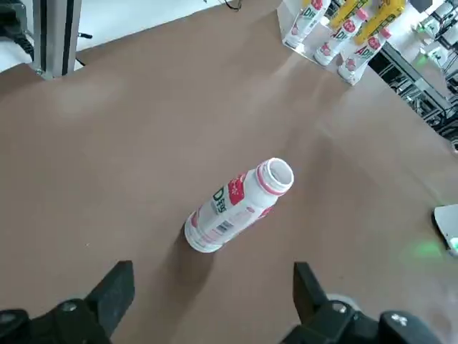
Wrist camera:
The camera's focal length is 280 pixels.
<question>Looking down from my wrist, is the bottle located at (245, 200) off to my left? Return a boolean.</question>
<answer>False</answer>
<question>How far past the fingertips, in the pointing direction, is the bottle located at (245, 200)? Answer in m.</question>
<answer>0.15 meters forward.</answer>
